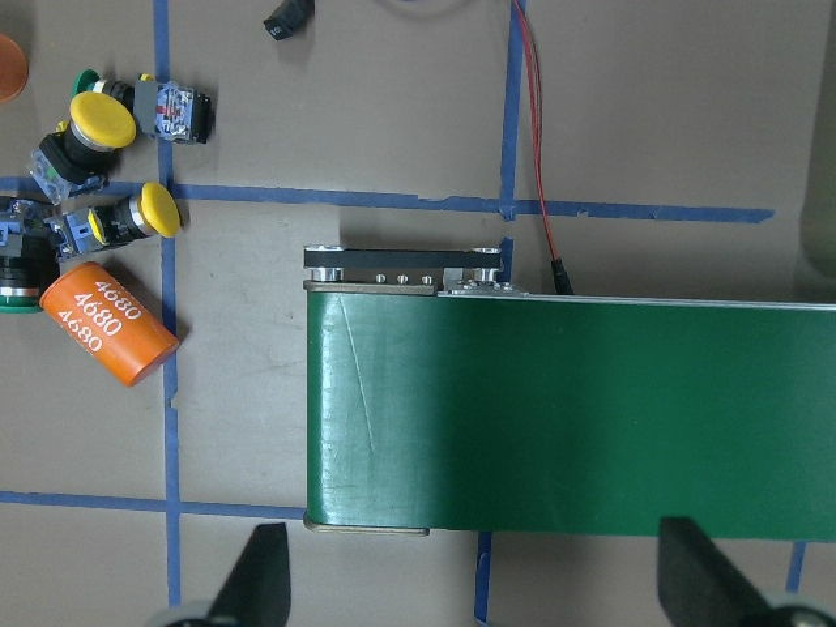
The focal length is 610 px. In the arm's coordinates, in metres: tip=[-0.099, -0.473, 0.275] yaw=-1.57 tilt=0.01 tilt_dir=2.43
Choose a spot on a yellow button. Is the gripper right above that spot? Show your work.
Yellow button: at (99, 116)
Where the gripper would land: (447, 368)
Error right in the image ≈ -0.208 m
Error up in the image ≈ 0.157 m
Image right, in the arm's axes = (cos(yaw), sin(yaw)) = (cos(-1.57), sin(-1.57)) = (0.001, -1.000)
Image up, in the arm's axes = (-sin(yaw), cos(yaw)) = (1.000, 0.001)
Move = error right × image right + error up × image up = -0.208 × (0.001, -1.000) + 0.157 × (1.000, 0.001) = (0.157, 0.208) m
New position = tip + move = (-0.099, -0.473) + (0.157, 0.208) = (0.058, -0.265) m
Length of the move = √(0.157² + 0.208²) = 0.261 m
Lined up (within 0.02 m)? 0.261 ≥ 0.02, so no
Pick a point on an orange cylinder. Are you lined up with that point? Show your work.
Orange cylinder: at (88, 303)
Where the gripper would land: (447, 368)
Error right in the image ≈ -0.234 m
Error up in the image ≈ 0.042 m
Image right, in the arm's axes = (cos(yaw), sin(yaw)) = (cos(-1.57), sin(-1.57)) = (0.001, -1.000)
Image up, in the arm's axes = (-sin(yaw), cos(yaw)) = (1.000, 0.001)
Move = error right × image right + error up × image up = -0.234 × (0.001, -1.000) + 0.042 × (1.000, 0.001) = (0.042, 0.234) m
New position = tip + move = (-0.099, -0.473) + (0.042, 0.234) = (-0.057, -0.239) m
Length of the move = √(0.042² + 0.234²) = 0.238 m
Lined up (within 0.02 m)? 0.238 ≥ 0.02, so no
